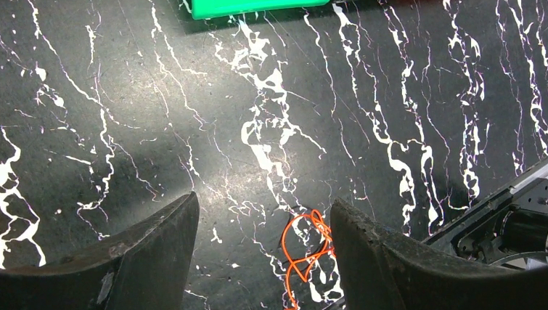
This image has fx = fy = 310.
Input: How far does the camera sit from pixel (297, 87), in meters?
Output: 0.302 m.
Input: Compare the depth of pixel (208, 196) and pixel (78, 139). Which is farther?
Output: Pixel (208, 196).
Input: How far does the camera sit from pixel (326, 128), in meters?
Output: 0.318 m.
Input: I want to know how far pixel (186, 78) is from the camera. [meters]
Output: 0.261 m.
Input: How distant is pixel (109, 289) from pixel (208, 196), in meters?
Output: 0.212 m.
